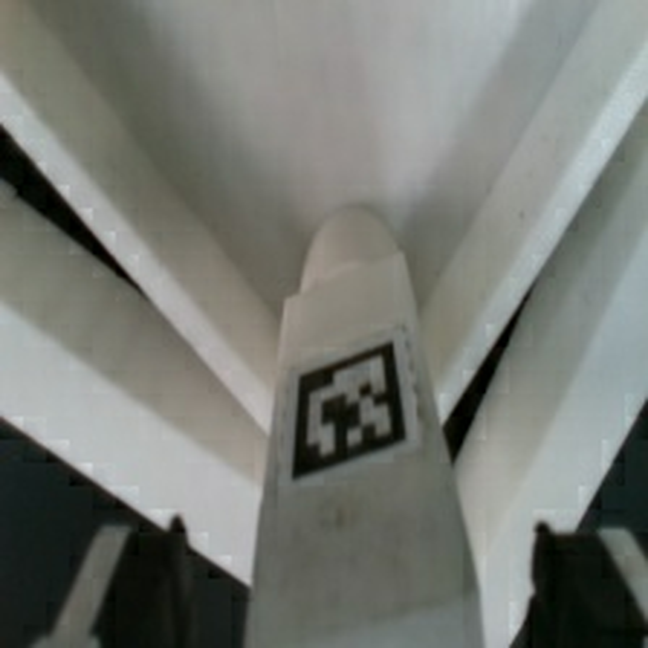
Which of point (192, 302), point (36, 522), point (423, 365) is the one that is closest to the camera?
point (423, 365)

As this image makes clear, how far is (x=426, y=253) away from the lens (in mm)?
142

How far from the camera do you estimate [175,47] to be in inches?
5.02

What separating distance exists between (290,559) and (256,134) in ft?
0.276

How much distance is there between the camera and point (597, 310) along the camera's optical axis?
119 mm

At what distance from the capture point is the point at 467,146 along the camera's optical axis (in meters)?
0.134

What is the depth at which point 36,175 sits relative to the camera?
0.460 feet

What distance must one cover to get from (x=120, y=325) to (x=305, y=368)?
2.74 inches

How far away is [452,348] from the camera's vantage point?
0.406 feet

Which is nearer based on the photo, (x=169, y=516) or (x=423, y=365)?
(x=423, y=365)

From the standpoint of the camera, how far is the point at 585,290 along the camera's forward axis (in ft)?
0.408

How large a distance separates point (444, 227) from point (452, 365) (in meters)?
0.029

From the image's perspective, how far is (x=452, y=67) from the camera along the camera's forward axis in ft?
0.422

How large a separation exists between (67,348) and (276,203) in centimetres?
6.1

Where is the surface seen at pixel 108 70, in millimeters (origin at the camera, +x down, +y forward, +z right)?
(-39, 129, -62)

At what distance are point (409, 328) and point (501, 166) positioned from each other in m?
0.059

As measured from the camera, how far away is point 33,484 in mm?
168

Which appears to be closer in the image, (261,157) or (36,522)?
(261,157)

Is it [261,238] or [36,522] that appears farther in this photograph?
[36,522]

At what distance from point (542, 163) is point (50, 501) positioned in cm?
17.9

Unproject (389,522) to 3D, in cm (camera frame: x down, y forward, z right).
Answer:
(1.7, 6.6, 0.9)

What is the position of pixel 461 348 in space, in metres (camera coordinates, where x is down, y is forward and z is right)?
(0.004, 0.121, 0.035)

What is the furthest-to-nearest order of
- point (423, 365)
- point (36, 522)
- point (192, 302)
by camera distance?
point (36, 522) → point (192, 302) → point (423, 365)
